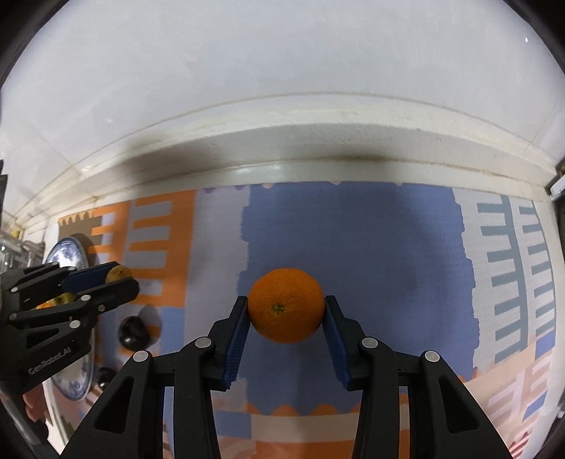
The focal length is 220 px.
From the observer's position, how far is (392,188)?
0.165 metres

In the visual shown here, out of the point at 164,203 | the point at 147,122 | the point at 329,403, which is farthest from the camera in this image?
the point at 164,203

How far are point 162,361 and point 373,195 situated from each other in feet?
0.581

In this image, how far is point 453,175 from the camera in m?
0.164

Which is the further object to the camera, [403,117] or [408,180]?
[408,180]

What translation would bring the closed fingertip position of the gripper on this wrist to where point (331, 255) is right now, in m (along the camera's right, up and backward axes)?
(0.032, 0.028, -0.025)

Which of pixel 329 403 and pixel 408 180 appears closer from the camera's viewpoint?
pixel 329 403

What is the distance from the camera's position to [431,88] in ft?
0.364

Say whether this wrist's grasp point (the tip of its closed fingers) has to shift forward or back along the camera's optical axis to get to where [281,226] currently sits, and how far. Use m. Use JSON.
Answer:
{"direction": "forward", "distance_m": 0.036}

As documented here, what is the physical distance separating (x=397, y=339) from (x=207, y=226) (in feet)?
0.563

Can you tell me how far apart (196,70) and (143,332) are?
20.1 centimetres

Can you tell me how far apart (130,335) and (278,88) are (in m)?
0.219

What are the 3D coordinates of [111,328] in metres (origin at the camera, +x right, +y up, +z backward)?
(-0.171, -0.084, -0.150)

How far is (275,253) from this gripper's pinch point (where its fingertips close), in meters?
0.043

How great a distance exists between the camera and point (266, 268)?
0.157 meters

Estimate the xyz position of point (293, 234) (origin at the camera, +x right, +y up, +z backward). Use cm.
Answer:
(0.5, 0.7, -16.3)

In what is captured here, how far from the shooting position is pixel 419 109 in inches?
5.20

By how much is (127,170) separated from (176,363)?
0.217 meters

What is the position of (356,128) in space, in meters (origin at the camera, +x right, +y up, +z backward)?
(0.057, 0.091, -0.150)

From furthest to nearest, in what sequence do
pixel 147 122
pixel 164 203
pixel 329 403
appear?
pixel 164 203 > pixel 147 122 > pixel 329 403

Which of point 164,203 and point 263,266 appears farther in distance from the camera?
point 164,203

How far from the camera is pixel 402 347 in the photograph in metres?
0.126

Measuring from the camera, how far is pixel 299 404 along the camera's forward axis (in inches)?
4.75

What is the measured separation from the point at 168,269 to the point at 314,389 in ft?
0.485

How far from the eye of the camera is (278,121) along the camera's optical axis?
150 millimetres

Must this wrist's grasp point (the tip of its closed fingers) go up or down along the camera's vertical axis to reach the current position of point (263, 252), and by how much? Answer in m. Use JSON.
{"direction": "up", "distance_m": 0.029}

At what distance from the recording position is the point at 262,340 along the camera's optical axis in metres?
0.140
